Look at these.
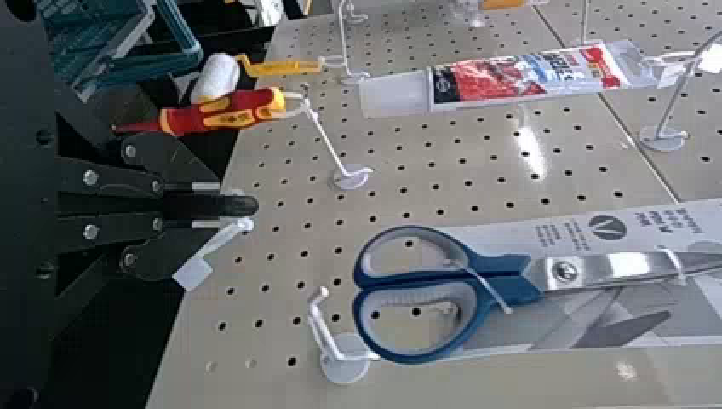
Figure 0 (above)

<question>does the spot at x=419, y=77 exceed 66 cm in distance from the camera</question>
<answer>no</answer>
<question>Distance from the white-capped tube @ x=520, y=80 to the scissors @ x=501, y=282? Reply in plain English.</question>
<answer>The scissors @ x=501, y=282 and the white-capped tube @ x=520, y=80 are 16.2 cm apart.</answer>
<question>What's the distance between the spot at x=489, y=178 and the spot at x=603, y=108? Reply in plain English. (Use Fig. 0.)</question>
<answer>The 3D distance between the spot at x=489, y=178 and the spot at x=603, y=108 comes to 15.2 cm.</answer>
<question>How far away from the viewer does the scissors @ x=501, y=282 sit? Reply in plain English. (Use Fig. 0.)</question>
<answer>The scissors @ x=501, y=282 sit 17.1 cm from the camera.</answer>
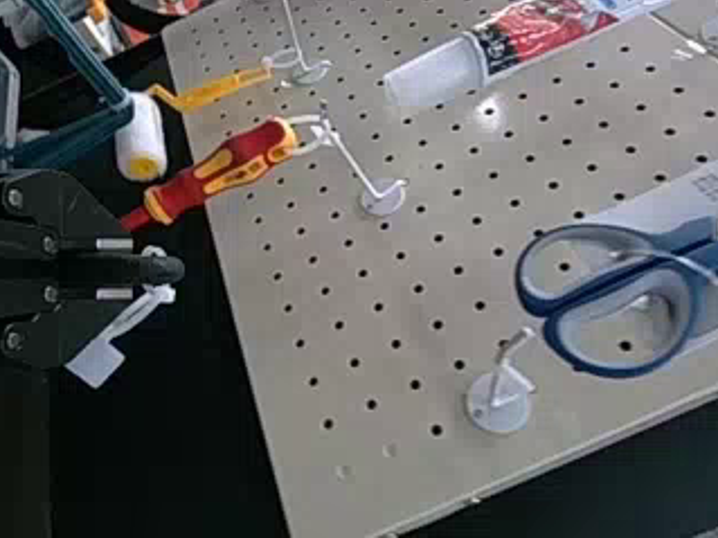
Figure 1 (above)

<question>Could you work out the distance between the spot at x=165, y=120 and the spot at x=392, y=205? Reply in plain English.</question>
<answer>A straight line from the spot at x=165, y=120 to the spot at x=392, y=205 would be 29.3 cm long.</answer>
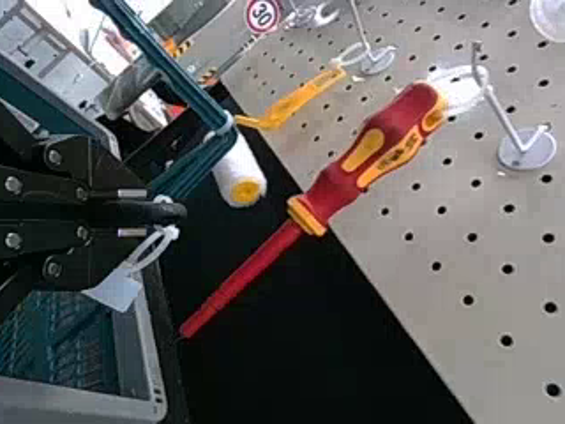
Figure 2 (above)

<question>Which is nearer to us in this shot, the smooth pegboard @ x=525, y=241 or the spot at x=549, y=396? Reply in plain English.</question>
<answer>When the smooth pegboard @ x=525, y=241 and the spot at x=549, y=396 are compared by distance to the camera, the closer is the spot at x=549, y=396.</answer>
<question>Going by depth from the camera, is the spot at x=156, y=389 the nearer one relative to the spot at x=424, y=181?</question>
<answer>yes</answer>
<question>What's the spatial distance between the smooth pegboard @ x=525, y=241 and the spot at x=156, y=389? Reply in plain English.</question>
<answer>Between the smooth pegboard @ x=525, y=241 and the spot at x=156, y=389, the distance is 22.5 cm.</answer>
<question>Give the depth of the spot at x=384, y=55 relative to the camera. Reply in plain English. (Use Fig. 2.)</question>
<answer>The depth at the spot at x=384, y=55 is 37.0 cm.</answer>
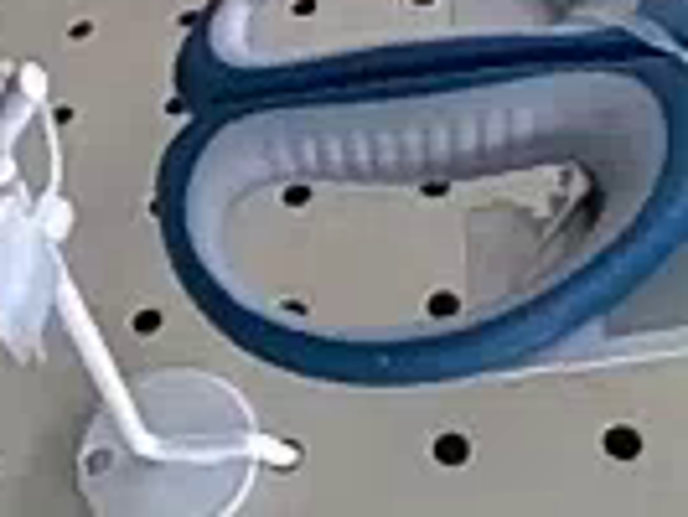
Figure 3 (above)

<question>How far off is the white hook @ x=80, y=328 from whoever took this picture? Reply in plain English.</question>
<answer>The distance between the camera and the white hook @ x=80, y=328 comes out to 16.7 cm.</answer>
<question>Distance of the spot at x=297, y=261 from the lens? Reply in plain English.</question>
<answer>Along the camera's viewing axis, the spot at x=297, y=261 is 23.0 cm out.</answer>
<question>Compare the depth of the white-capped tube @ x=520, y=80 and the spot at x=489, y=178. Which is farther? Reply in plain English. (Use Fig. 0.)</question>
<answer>Of the white-capped tube @ x=520, y=80 and the spot at x=489, y=178, the one with the larger depth is the spot at x=489, y=178.</answer>
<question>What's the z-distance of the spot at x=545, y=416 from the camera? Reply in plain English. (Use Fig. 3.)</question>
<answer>The camera is separated from the spot at x=545, y=416 by 20.4 cm.</answer>
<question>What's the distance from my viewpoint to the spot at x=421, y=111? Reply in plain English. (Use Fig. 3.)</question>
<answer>In camera coordinates, the spot at x=421, y=111 has a depth of 12.9 cm.</answer>
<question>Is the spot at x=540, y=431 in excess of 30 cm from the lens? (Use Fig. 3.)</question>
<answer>no</answer>
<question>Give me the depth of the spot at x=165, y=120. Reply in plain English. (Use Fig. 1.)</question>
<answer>The range from the camera to the spot at x=165, y=120 is 50.6 cm.</answer>
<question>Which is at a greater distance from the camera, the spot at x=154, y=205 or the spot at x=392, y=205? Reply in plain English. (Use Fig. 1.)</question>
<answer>Of the spot at x=154, y=205 and the spot at x=392, y=205, the camera is farther from the spot at x=392, y=205.</answer>
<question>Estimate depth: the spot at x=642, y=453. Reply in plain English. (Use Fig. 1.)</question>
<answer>The camera is separated from the spot at x=642, y=453 by 26.4 cm.</answer>
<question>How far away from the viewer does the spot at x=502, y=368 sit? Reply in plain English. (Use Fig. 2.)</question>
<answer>The depth of the spot at x=502, y=368 is 19.7 cm.</answer>
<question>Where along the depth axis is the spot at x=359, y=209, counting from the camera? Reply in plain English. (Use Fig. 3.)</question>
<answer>The spot at x=359, y=209 is at a depth of 23.5 cm.</answer>
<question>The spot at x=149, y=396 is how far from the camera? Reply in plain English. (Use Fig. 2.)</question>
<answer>The depth at the spot at x=149, y=396 is 19.7 cm.</answer>
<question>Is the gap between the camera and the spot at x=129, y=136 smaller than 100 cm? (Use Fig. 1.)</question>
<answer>yes</answer>
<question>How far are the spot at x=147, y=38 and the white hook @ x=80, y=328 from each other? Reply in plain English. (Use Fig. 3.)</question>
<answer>Going straight from the spot at x=147, y=38 to the white hook @ x=80, y=328 covers 12.4 cm.</answer>
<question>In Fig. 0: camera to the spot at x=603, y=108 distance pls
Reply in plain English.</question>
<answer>The image puts the spot at x=603, y=108 at a depth of 36.9 cm.</answer>
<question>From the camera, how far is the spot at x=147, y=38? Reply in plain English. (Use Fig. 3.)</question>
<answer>The spot at x=147, y=38 appears at a camera distance of 27.2 cm.</answer>
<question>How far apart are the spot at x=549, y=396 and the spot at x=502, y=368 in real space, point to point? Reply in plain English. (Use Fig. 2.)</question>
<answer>The direct distance between the spot at x=549, y=396 and the spot at x=502, y=368 works out to 2.3 cm.</answer>
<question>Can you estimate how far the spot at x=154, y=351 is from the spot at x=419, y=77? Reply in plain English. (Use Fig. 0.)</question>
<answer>Measured in 3D, the distance from the spot at x=419, y=77 to the spot at x=154, y=351 is 28.9 cm.</answer>
